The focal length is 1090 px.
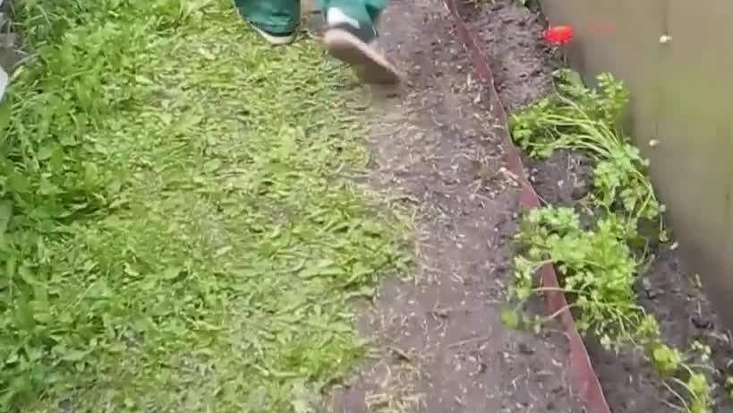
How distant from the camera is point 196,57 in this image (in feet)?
12.1

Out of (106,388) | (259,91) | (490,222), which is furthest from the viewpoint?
(259,91)

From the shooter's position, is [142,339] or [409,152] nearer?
[142,339]

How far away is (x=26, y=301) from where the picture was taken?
261 centimetres

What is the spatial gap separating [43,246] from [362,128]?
995mm

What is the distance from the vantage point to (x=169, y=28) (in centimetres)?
385

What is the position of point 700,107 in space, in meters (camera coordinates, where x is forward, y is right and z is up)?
(2.43, 0.76, 0.22)

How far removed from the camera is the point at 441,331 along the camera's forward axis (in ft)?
8.41

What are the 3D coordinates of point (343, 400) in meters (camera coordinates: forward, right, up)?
(2.37, -0.05, -0.42)

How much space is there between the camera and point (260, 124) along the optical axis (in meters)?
3.31

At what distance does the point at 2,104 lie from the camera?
3305 mm

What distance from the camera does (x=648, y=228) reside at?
109 inches

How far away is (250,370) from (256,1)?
1674 mm

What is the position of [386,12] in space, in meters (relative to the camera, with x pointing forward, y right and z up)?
(3.99, 0.07, 0.71)

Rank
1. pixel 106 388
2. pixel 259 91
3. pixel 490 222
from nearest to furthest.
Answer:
1. pixel 106 388
2. pixel 490 222
3. pixel 259 91

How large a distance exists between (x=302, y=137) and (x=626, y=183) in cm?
97

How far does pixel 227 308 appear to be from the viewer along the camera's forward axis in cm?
263

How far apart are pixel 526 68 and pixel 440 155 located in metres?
0.55

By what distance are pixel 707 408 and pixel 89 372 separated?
1.35 m

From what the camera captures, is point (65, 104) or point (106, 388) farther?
point (65, 104)

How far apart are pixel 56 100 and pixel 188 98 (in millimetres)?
392

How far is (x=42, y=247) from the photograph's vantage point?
279 centimetres

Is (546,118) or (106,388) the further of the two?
(546,118)
